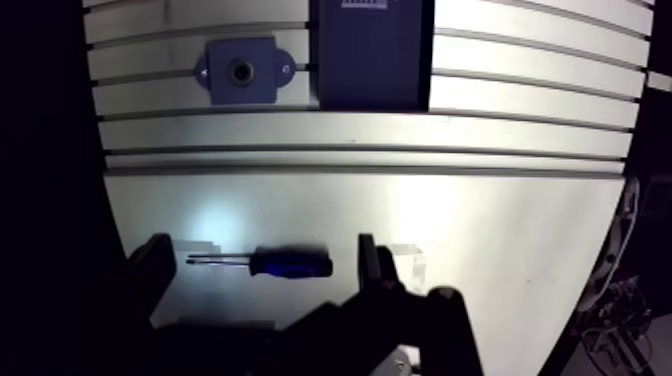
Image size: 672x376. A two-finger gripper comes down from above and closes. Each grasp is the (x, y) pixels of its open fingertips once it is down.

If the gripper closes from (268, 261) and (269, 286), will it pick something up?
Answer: No

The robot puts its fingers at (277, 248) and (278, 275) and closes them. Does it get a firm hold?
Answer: Yes

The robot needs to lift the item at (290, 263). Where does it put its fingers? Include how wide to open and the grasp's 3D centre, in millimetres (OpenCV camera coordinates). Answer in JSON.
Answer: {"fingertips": [[273, 244], [278, 278]], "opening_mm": 59, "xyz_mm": [-78, 89, 528]}

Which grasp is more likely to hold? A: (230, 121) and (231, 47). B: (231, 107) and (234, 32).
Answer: B

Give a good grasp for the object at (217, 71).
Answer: [[241, 31], [245, 107]]

